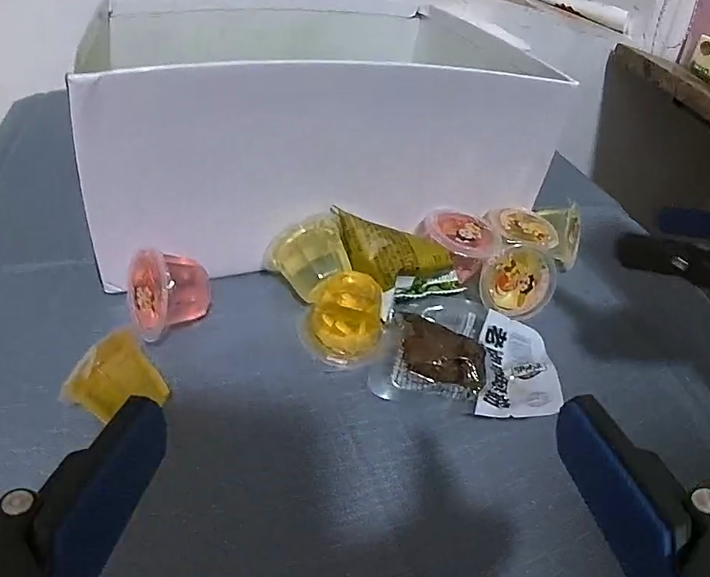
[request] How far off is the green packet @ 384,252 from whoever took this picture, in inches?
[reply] Somewhere near 9.4 in.
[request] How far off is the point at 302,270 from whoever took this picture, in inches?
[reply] Somewhere near 9.3 in.
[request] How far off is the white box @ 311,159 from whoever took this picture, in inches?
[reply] Somewhere near 8.7 in.
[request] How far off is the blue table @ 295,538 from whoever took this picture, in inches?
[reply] Somewhere near 6.3 in.
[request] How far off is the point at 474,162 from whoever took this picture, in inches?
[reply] Somewhere near 10.5 in.
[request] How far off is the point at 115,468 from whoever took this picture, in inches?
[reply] Somewhere near 3.2 in.
